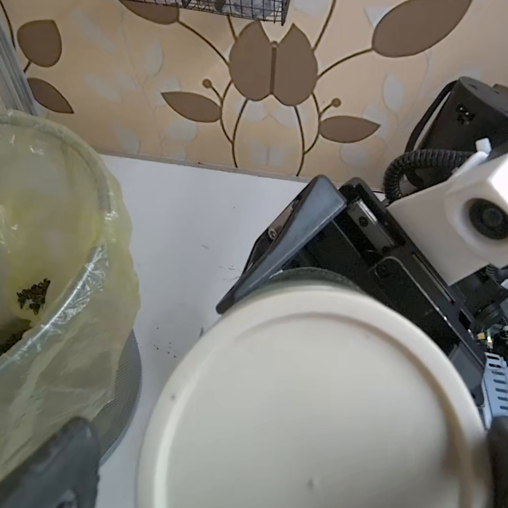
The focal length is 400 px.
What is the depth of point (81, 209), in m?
0.375
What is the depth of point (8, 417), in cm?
23.7
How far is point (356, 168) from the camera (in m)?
0.798
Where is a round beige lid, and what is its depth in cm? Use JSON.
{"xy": [313, 457], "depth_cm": 9.2}
